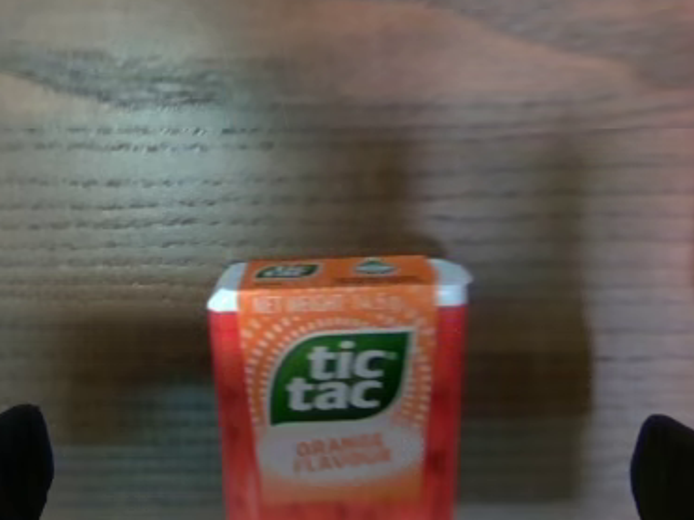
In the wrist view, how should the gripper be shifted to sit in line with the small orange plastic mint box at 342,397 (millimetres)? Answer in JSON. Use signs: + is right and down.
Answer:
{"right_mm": 2, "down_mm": -12}
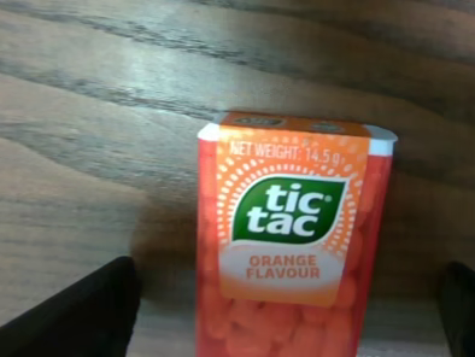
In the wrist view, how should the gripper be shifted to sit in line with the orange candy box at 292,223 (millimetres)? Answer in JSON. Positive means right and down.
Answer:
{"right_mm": 2, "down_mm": -24}
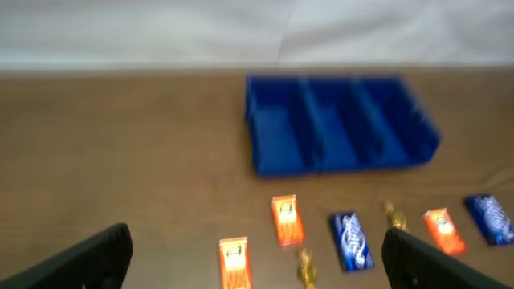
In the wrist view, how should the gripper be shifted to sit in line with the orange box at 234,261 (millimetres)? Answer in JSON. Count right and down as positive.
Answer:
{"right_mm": -33, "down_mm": 212}
